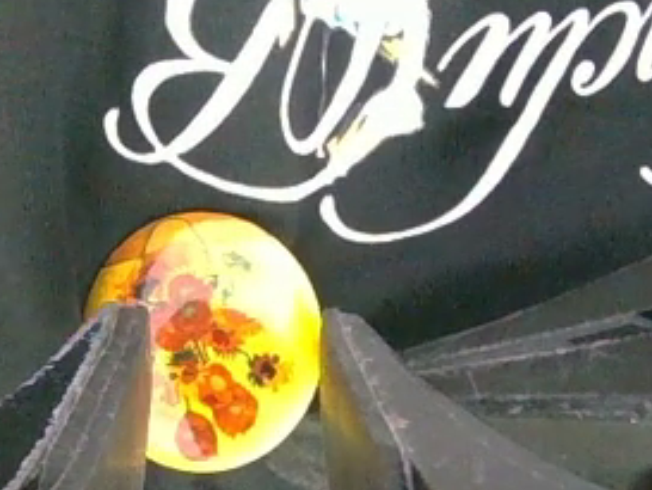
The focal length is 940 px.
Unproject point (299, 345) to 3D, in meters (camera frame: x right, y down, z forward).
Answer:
(-0.005, 0.017, 0.156)

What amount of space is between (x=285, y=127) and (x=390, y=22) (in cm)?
2.7

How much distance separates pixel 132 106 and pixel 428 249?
6.4 centimetres

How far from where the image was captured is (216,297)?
0.153 metres

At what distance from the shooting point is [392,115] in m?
0.173

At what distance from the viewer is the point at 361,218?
0.175 m

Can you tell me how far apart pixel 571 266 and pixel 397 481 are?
0.395ft

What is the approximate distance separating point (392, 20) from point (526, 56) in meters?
0.029

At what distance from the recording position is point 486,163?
18.3cm

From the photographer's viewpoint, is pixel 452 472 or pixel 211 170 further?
pixel 211 170

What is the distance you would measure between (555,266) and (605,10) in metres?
0.051

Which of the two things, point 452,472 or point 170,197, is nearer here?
point 452,472

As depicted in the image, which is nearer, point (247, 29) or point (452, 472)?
point (452, 472)

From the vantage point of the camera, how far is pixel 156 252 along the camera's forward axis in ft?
0.511

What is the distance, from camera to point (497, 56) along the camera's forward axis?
0.581 ft

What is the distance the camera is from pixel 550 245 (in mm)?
194

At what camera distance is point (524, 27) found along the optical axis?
177 mm

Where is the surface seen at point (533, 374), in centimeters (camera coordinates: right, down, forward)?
(3.0, 1.9, 14.0)

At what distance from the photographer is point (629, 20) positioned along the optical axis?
0.186m

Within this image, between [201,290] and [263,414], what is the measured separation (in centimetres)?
2.3

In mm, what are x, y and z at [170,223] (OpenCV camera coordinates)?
(-27, -4, 160)
